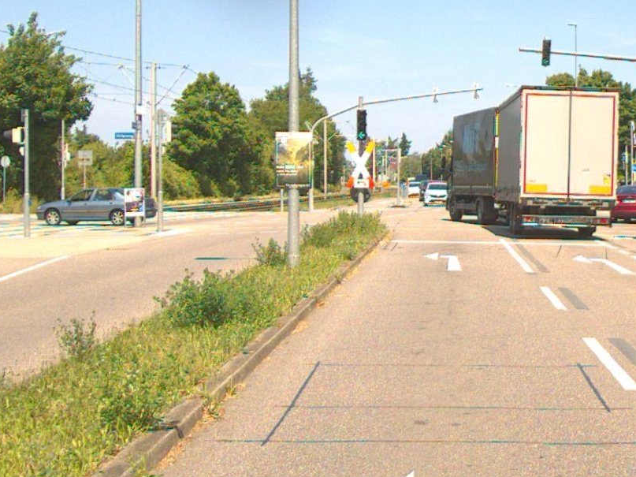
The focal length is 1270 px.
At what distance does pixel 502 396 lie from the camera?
910 centimetres

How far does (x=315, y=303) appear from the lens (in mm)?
15068

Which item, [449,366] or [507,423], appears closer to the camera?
[507,423]

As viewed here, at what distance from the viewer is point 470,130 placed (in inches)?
1760

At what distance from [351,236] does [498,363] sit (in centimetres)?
1560

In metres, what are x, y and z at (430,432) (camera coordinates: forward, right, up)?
(7.84, 0.69, -1.14)

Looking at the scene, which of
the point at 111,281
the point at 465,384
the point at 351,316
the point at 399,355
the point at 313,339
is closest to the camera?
the point at 465,384

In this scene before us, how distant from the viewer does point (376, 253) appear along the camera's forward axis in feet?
84.5

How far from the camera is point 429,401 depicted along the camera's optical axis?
29.5 feet

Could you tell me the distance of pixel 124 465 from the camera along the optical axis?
21.7ft

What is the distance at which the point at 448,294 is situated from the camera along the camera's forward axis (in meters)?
17.1

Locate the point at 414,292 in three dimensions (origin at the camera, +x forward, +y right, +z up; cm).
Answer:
(1742, 132, -70)

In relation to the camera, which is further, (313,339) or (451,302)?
(451,302)

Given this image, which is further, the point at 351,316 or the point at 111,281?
the point at 111,281

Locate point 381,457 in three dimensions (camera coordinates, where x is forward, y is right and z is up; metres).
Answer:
(7.19, 0.36, -1.17)

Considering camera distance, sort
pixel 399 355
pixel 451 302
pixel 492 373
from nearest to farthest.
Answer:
pixel 492 373 < pixel 399 355 < pixel 451 302

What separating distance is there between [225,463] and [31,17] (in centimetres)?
7141

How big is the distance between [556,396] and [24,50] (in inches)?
2668

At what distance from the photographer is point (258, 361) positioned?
10.7m

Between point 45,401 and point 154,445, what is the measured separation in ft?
5.41

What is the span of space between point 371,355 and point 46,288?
8.77 meters

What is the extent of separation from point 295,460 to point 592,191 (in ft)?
85.3

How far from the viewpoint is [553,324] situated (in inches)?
538
